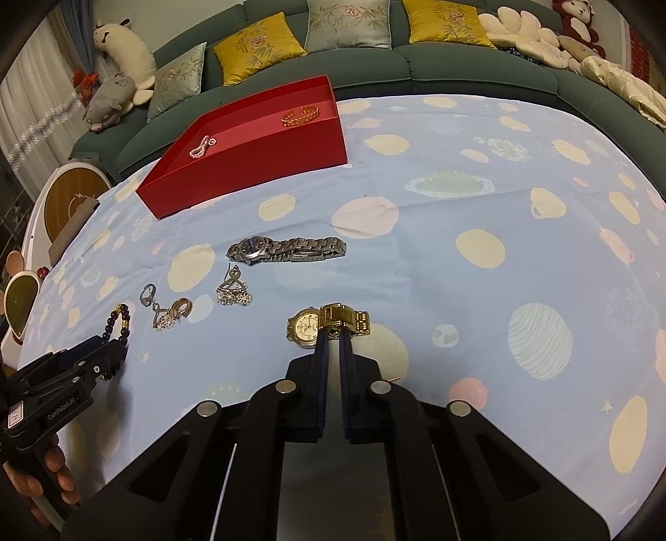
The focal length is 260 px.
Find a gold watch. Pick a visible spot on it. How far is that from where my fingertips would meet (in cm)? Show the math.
Where the fingertips would meet: at (335, 340), depth ~ 12.9 cm
Gold watch: at (329, 323), depth ~ 13.0 cm
Ahead = object depth - fingertip depth = 13.0 - 12.9 = 0.1 cm
Right of the fingertips ~ -0.3 cm
Down from the fingertips ~ -0.9 cm
Straight-line distance = sqrt(ahead**2 + right**2 + down**2) = sqrt(0.1**2 + (-0.3)**2 + (-0.9)**2) = 1.0 cm
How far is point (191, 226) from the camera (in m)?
0.230
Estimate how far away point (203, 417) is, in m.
0.061
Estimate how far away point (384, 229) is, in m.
0.173
